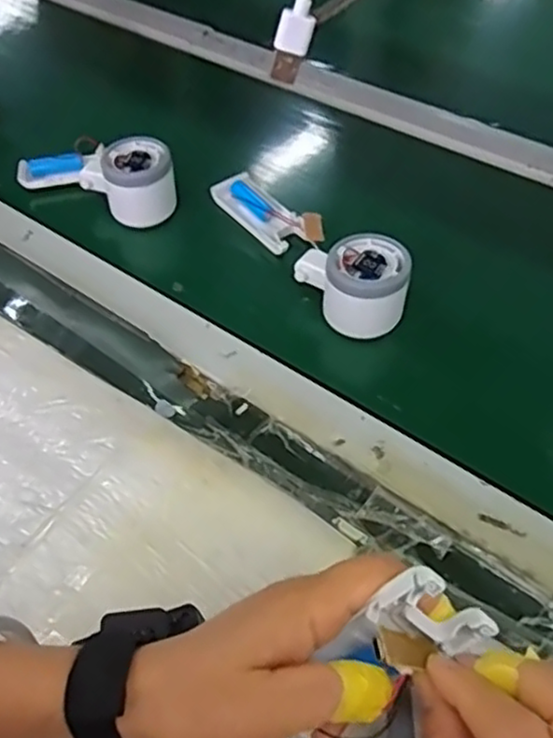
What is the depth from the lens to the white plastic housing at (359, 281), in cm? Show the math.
Edge pixels: (293, 275), (411, 275)
Real size across the line of sight ~ 8.6 cm
Size in pixels = 411 - 293 = 118 px
Focal length ~ 680 px
Distance from the camera = focal length * real size / size in pixels = 680 * 8.6 / 118 = 49.6 cm
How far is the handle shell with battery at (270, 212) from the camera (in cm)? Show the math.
Edge pixels: (213, 185), (317, 244)
Real size across the line of sight ~ 10.1 cm
Size in pixels = sqrt((317 - 213)**2 + (244 - 185)**2) = 120 px
Distance from the camera = focal length * real size / size in pixels = 680 * 10.1 / 120 = 57.2 cm
